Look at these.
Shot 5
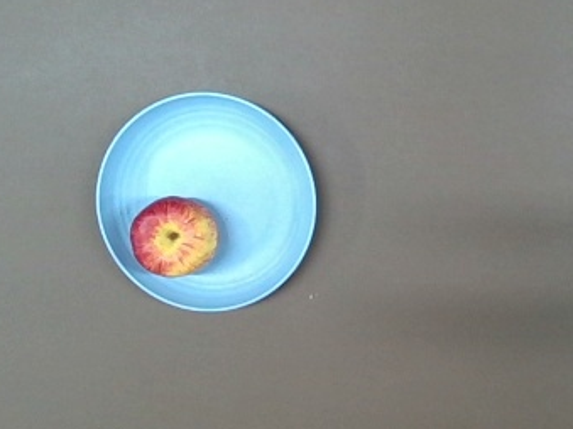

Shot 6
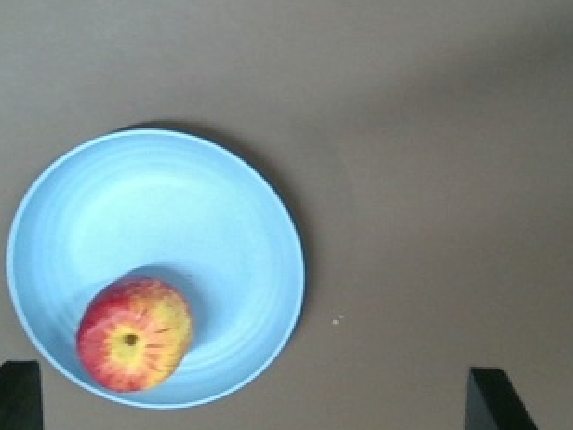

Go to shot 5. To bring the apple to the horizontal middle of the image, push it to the right.
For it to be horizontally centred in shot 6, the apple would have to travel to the right.
